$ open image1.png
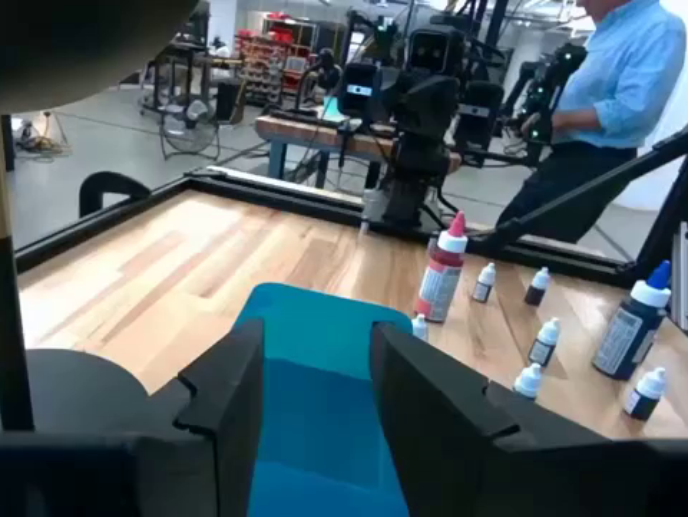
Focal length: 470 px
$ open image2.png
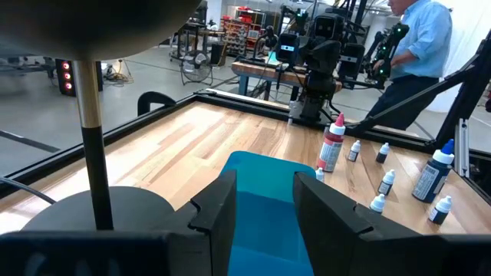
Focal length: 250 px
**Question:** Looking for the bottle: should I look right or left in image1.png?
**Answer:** Right.

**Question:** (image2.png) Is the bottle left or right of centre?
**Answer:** Right.

